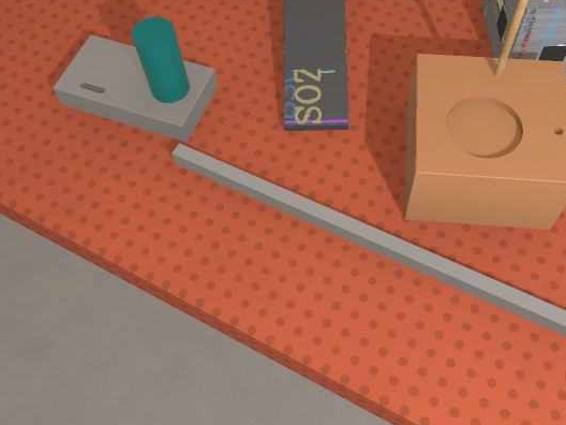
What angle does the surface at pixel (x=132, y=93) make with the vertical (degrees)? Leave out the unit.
90
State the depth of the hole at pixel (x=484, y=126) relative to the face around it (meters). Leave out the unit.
0.005
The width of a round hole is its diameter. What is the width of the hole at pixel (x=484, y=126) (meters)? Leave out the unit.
0.041
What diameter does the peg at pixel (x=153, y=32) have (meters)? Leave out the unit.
0.024
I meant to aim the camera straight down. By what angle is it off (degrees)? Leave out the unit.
29
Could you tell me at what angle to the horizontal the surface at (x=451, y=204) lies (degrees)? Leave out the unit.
90
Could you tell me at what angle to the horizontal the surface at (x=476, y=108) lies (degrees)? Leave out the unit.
0
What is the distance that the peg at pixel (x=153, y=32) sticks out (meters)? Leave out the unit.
0.048
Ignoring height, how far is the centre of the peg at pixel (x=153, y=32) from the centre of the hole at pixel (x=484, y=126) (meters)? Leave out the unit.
0.191
